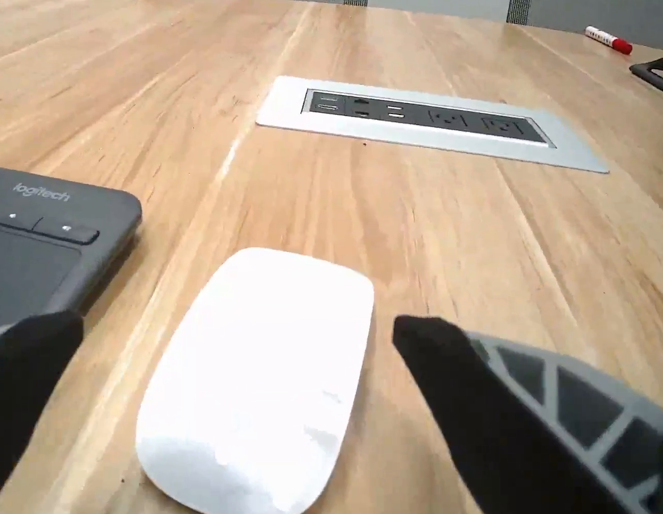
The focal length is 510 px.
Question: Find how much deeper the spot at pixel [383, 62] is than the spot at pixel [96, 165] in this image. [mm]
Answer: 258

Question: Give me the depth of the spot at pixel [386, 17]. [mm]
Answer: 773

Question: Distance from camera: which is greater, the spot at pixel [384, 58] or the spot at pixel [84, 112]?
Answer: spot at pixel [384, 58]

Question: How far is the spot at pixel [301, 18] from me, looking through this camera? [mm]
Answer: 694

